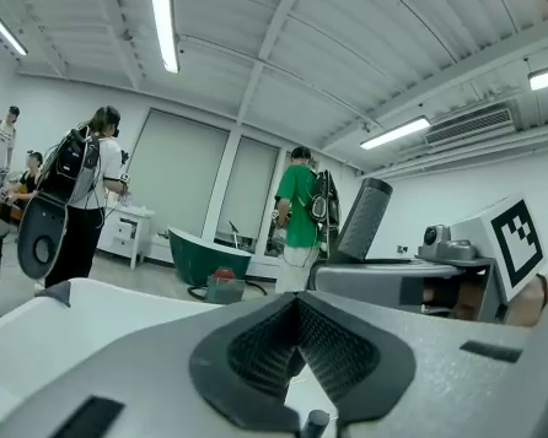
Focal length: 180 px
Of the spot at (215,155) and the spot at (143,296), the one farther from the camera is the spot at (215,155).
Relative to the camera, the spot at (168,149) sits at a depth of 3.0 m.
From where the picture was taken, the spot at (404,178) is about 3.4 m away.
